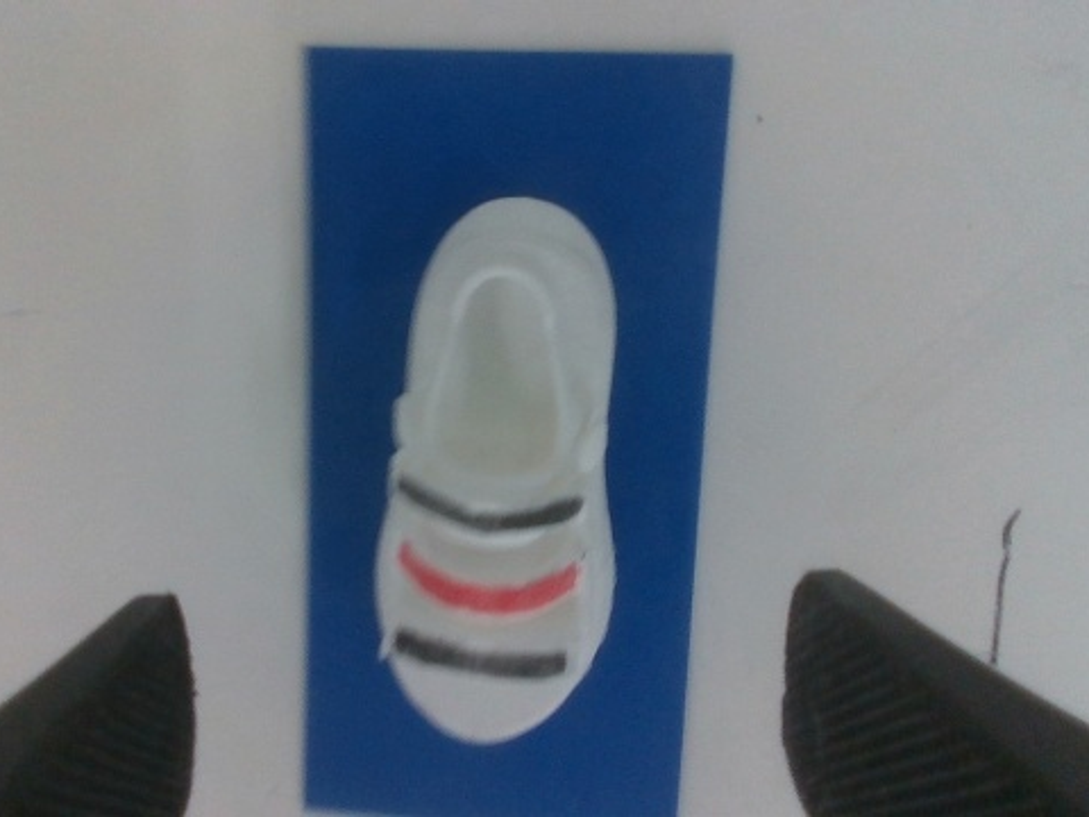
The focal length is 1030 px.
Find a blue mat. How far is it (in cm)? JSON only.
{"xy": [345, 271], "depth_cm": 24.6}
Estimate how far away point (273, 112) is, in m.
0.24
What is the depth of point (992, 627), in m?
0.24
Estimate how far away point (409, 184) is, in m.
0.24
